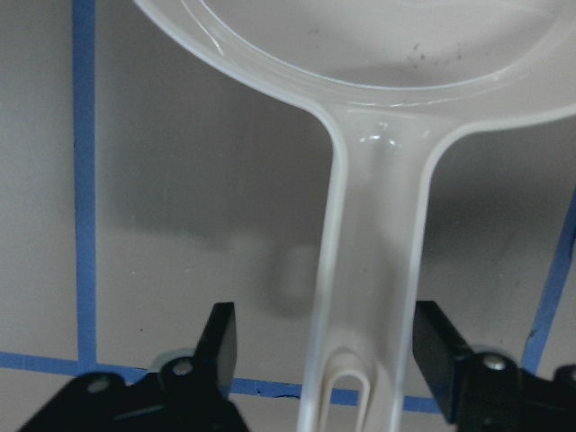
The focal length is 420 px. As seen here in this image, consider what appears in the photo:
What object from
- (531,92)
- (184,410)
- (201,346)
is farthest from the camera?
(531,92)

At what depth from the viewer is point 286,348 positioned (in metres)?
0.223

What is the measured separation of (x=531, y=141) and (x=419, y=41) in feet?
0.232

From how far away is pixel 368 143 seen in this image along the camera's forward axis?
158 mm

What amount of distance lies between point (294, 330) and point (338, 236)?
0.087 metres

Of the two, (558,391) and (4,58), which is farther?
(4,58)

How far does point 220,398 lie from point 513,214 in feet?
0.557

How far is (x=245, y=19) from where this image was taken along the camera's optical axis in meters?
0.177

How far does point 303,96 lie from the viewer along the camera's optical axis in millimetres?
167

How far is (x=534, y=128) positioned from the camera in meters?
0.193

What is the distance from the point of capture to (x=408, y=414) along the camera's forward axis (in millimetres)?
234

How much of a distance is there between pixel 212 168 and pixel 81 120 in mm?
63

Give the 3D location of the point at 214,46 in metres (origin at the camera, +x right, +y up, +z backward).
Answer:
(-0.034, 0.071, -0.177)

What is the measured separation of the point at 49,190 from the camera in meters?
0.201

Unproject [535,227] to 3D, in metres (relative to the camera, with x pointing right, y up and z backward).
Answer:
(0.118, -0.006, -0.206)

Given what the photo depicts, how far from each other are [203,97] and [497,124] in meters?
0.125

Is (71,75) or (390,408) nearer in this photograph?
(390,408)

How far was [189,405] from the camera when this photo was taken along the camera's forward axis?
0.302 ft

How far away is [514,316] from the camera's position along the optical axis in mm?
219

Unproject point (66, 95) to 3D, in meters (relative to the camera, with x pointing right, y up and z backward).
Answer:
(-0.103, 0.054, -0.189)

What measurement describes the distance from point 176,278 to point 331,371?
0.326 feet

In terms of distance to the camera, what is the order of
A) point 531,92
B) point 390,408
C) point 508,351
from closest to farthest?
point 390,408
point 531,92
point 508,351

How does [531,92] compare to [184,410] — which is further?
[531,92]
